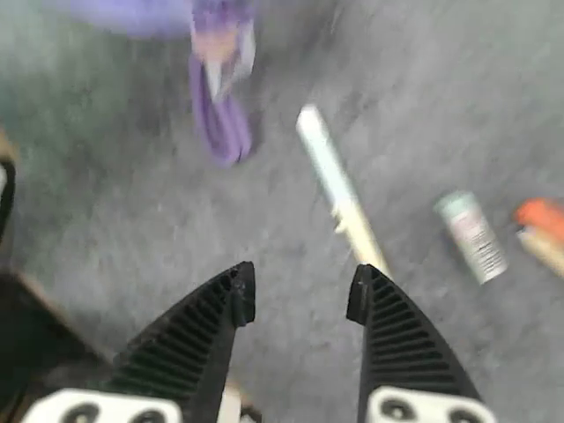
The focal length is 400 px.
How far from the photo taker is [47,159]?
233 mm

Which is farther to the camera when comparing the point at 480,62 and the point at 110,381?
the point at 480,62

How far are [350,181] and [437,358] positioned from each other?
6.47 inches

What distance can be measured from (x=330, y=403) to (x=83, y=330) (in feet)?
0.570

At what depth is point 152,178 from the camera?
23.8cm

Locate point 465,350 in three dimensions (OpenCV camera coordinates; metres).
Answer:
(0.121, 0.095, 0.275)

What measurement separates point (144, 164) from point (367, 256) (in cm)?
14.8

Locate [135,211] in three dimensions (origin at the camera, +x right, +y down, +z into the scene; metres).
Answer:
(-0.094, -0.001, 0.242)

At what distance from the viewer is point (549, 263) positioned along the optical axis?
263 millimetres

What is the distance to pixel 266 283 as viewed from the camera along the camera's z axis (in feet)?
0.842

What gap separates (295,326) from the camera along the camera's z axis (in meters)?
0.265

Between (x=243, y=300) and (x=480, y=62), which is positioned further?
(x=480, y=62)

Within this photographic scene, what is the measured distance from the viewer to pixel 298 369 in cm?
27.2

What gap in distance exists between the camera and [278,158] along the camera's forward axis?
0.788 feet

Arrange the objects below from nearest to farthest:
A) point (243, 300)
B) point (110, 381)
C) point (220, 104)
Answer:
point (110, 381)
point (243, 300)
point (220, 104)

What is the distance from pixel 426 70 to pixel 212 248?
16.8 centimetres

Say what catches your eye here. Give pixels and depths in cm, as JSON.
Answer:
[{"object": "strap", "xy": [220, 123], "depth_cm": 23.5}, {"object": "pale pencil", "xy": [338, 189], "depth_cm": 24.5}]

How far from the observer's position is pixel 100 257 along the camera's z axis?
0.813 feet
